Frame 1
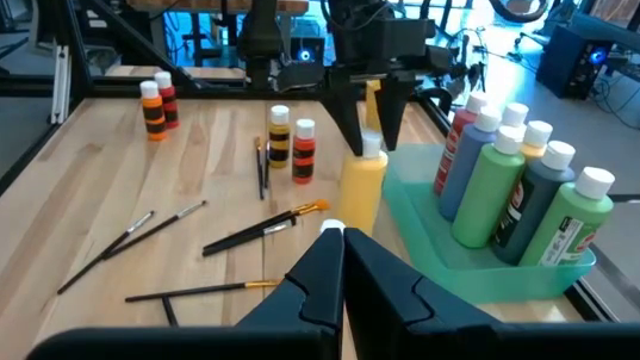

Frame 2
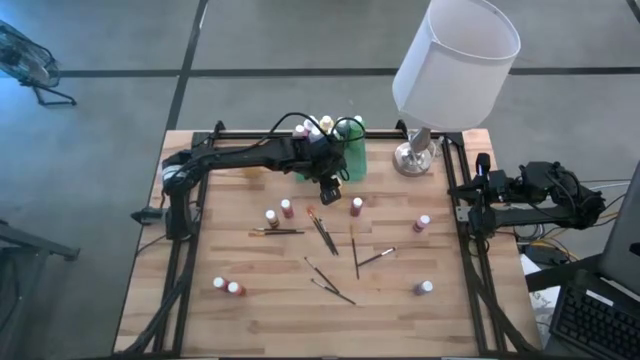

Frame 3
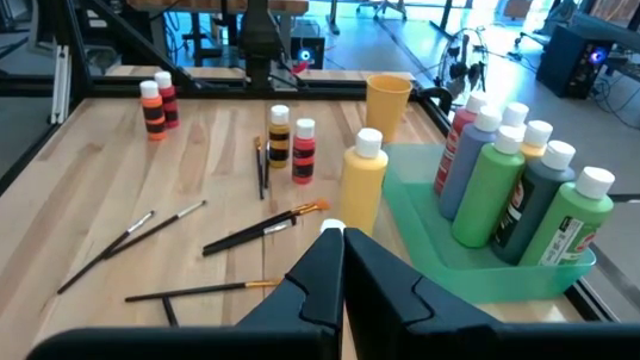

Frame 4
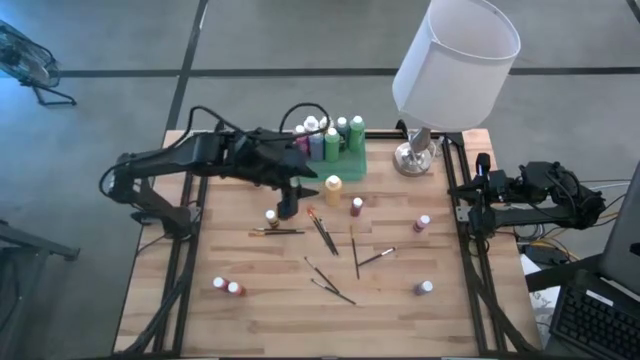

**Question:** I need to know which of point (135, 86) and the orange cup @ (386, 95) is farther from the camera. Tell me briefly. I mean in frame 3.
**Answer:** Point (135, 86) lies farther out.

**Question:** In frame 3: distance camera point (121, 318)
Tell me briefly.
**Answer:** Point (121, 318) sits about 38.1 cm away.

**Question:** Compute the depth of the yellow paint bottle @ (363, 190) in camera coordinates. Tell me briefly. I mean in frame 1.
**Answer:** Looks like 42.6 cm.

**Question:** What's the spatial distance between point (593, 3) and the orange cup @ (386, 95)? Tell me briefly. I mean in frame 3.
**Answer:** I'd say 377.3 cm.

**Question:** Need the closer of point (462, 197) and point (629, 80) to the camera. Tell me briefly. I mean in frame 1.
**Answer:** Point (462, 197), it seems.

